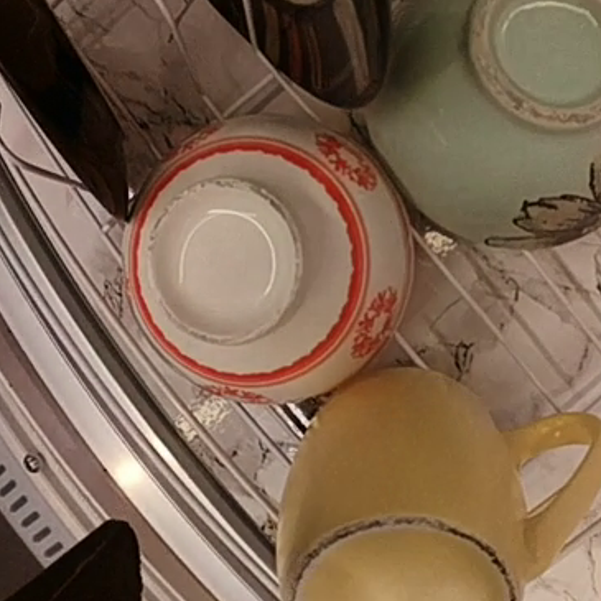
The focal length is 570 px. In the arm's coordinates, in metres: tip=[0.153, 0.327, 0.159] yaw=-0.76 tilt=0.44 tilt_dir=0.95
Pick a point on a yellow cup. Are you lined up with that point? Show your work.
Yellow cup: pixel (404, 537)
Where the gripper would land: (379, 490)
Error right in the image: about 0.006 m
Error up in the image: about -0.008 m
Image right, in the arm's axes = (cos(yaw), sin(yaw)) = (cos(-0.76), sin(-0.76)) = (0.725, -0.689)
Image up, in the arm's axes = (-sin(yaw), cos(yaw)) = (0.689, 0.725)
Move = error right * image right + error up * image up = 0.006 * (0.725, -0.689) + (-0.008) * (0.689, 0.725) = (-0.001, -0.010) m
Target = tip + move = (0.153, 0.327) + (-0.001, -0.010) = (0.152, 0.317) m
Length of the move = sqrt((-0.001)^2 + (-0.010)^2) = 0.010 m
Lined up (within 0.02 m)? 0.010 < 0.02, so yes
